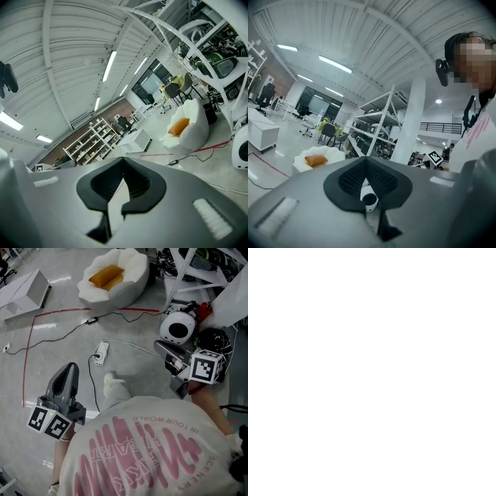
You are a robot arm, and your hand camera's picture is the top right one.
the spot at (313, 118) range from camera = 2.38 m
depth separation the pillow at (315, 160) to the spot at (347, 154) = 0.99 m
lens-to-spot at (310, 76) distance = 2.92 m
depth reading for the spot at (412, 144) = 1.18 m
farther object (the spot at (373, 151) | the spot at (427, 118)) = The spot at (427, 118)
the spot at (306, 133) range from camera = 2.16 m
